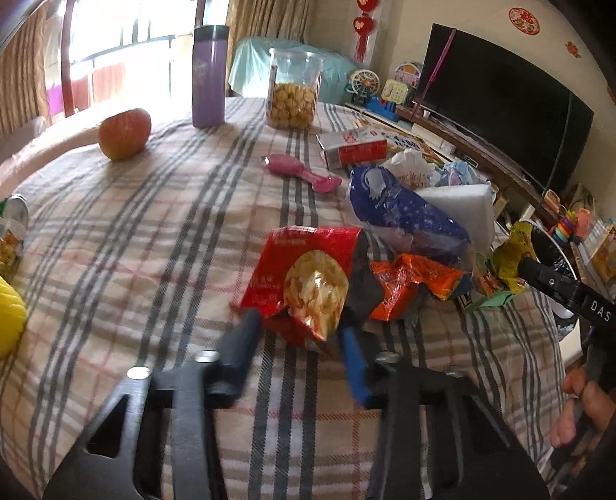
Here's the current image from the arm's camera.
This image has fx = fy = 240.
depth at the plaid tablecloth near 162,246: 16.5 centimeters
nearest to cam (the orange wrapper near 412,281|the red box near 354,148): the orange wrapper
depth of the pink spoon near 300,173: 24.8 centimeters
the purple flask near 209,73 z distance from camera: 29.1 centimeters
viewer distance to the red snack bag near 304,269: 12.2 centimeters
depth separation the blue bag near 400,208 to the apple near 124,133: 8.5 centimeters
depth to point 230,348: 8.1 centimeters
